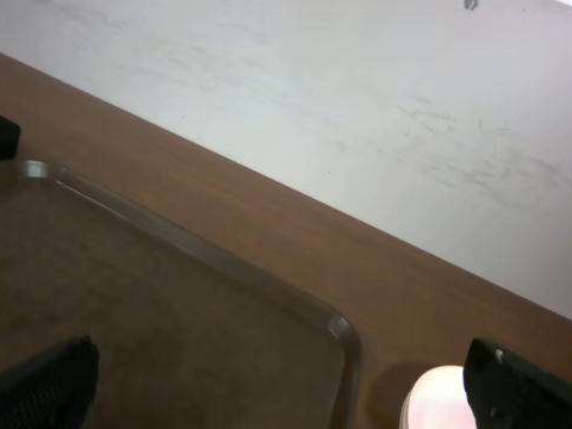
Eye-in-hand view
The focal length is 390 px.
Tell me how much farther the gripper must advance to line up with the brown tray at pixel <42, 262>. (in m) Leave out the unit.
0.202
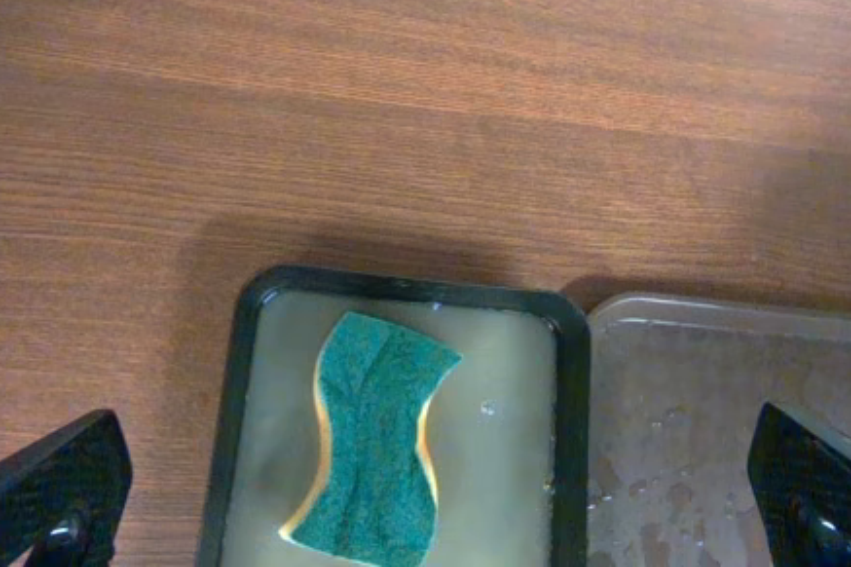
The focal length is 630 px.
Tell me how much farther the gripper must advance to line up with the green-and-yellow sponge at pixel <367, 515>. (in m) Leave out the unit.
0.139
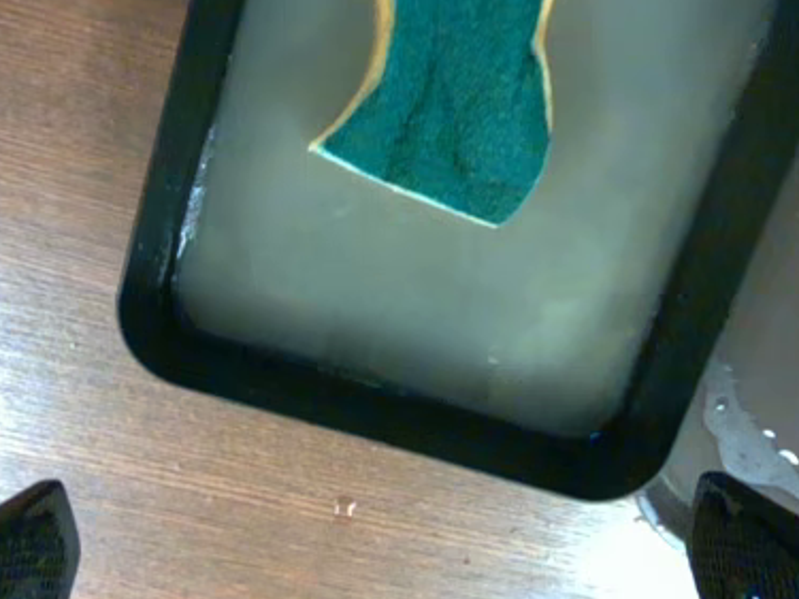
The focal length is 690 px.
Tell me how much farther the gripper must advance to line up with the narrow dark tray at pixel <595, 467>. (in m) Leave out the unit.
0.120
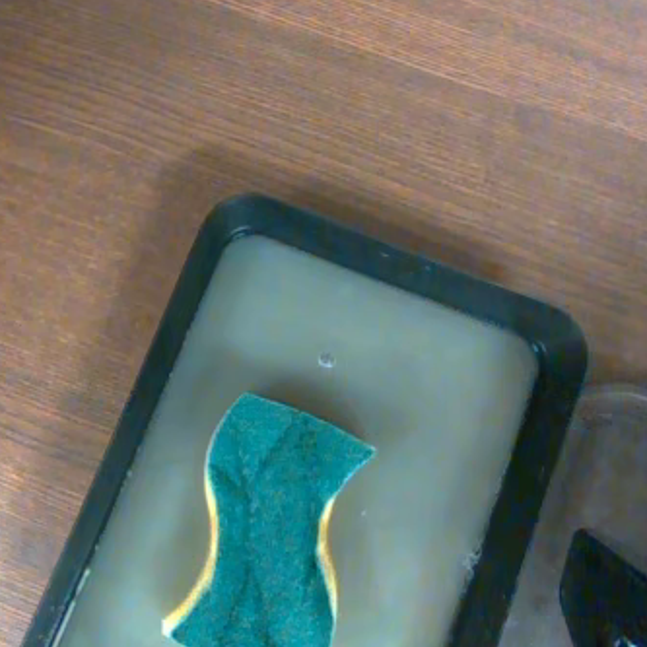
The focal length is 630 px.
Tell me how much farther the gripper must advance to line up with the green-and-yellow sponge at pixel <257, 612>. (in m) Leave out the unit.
0.125
